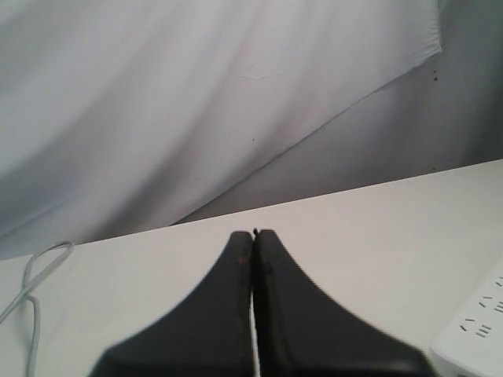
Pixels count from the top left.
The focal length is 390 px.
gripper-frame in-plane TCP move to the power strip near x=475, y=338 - 8 in right, 7 in down
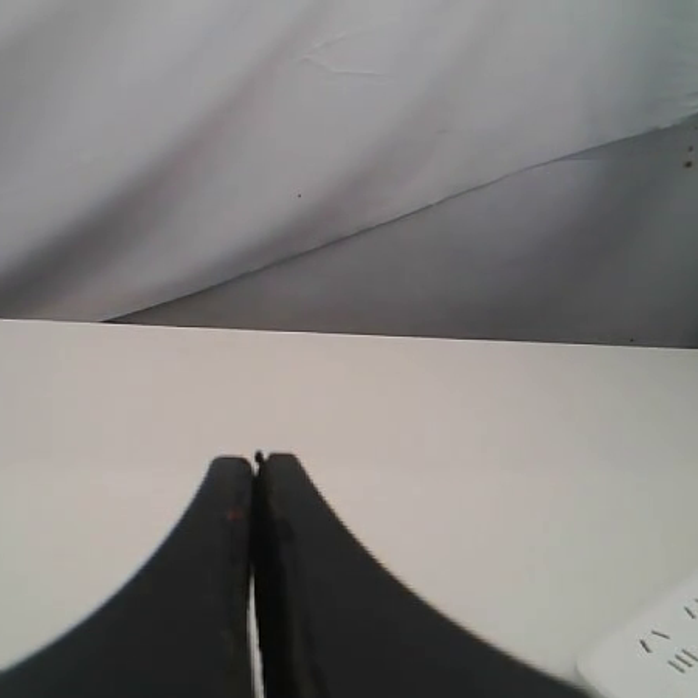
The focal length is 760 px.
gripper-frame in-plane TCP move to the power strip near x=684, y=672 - 8 in right, 8 in down
